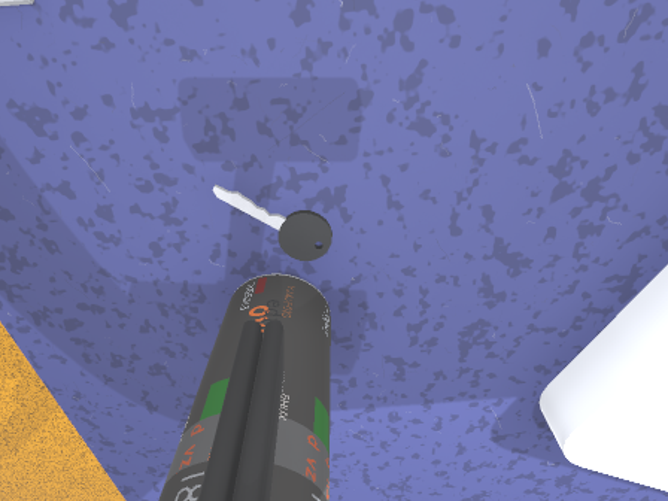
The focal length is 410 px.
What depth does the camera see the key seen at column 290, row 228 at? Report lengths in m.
0.187 m

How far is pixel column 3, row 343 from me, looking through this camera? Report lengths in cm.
116.7 cm

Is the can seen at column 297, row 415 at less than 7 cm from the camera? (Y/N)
N

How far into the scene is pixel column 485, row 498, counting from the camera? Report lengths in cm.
30.3 cm

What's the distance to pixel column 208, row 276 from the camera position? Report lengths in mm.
204 mm

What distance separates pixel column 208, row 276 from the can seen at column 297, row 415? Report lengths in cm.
9.6 cm

